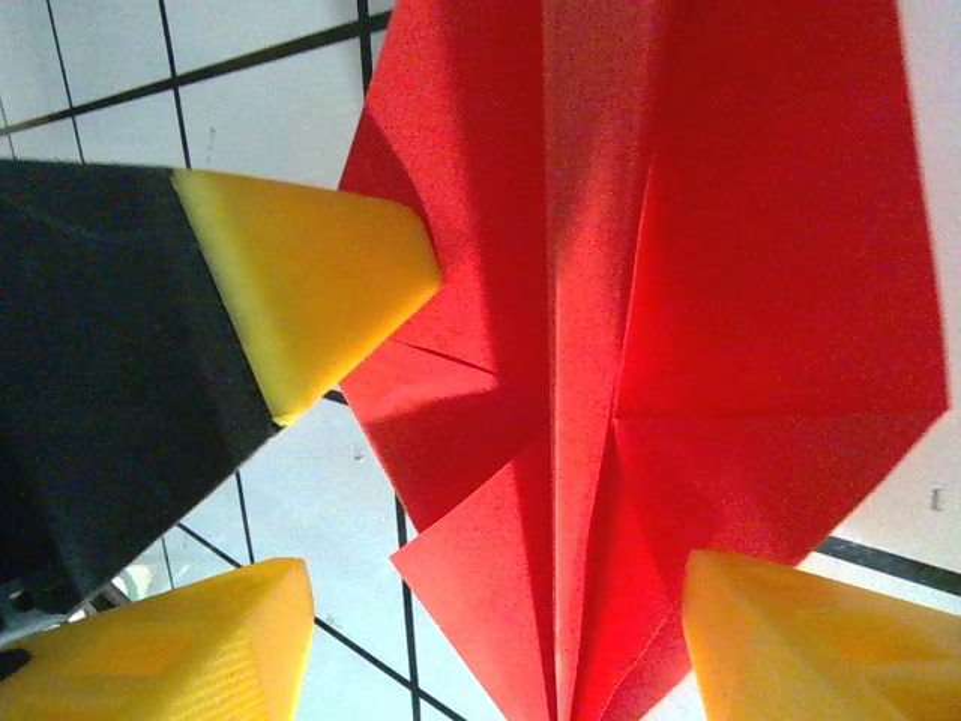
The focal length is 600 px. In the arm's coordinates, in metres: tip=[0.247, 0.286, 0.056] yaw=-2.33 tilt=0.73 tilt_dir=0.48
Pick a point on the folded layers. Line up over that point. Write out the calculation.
Folded layers: pixel (601, 376)
Going straight down, the gripper lands at: (591, 513)
Offset right in the image ≈ 0.001 m
Offset up in the image ≈ 0.027 m
Image right, in the arm's axes = (cos(yaw), sin(yaw)) = (cos(-2.33), sin(-2.33)) = (-0.688, -0.725)
Image up, in the arm's axes = (-sin(yaw), cos(yaw)) = (0.725, -0.688)
Move = offset right × image right + offset up × image up = 0.001 × (-0.688, -0.725) + 0.027 × (0.725, -0.688) = (0.019, -0.019) m
New position = tip + move = (0.247, 0.286) + (0.019, -0.019) = (0.266, 0.267) m
Length of the move = √(0.019² + (-0.019)²) = 0.027 m
Lined up before the move (within 0.02 m)? 0.027 ≥ 0.02, so no
